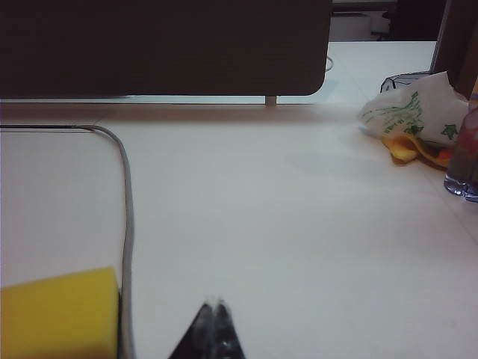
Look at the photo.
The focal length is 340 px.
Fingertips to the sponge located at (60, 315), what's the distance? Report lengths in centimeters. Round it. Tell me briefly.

About 19 cm from the sponge located at (60, 315).

